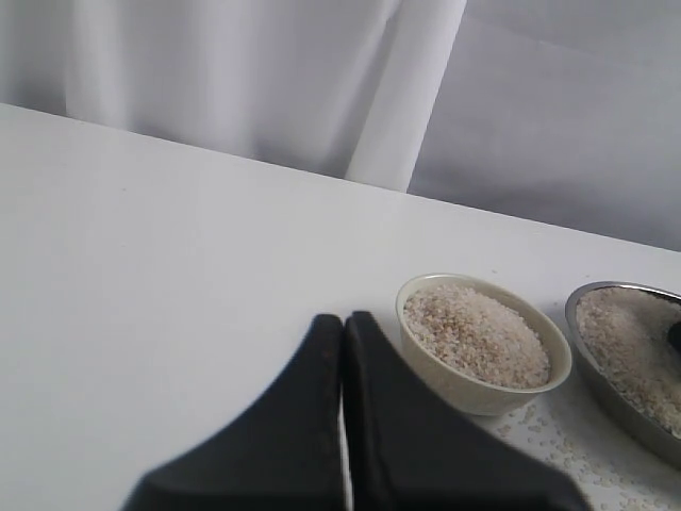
Relative to the camera, is point (645, 445) farther off than point (612, 25)?

no

Relative to the camera, is point (291, 426) farther off than point (447, 379)?

no

Find the real distance, not the image one, between point (645, 445) and point (332, 166). Give it in m.

about 0.475 meters

